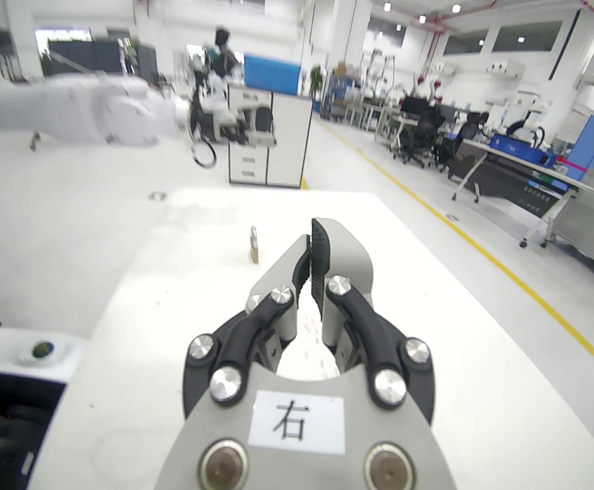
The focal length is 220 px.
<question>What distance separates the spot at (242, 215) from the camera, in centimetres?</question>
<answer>Roughly 54.2 cm</answer>
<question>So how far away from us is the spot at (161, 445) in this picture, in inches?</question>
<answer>Roughly 7.3 in</answer>
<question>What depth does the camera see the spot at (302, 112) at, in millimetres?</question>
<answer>Roughly 1867 mm</answer>
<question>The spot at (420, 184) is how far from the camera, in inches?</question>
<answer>Roughly 122.0 in</answer>
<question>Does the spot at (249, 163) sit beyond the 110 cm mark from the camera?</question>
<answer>Yes</answer>
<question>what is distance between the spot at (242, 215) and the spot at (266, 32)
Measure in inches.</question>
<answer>Roughly 247.2 in</answer>
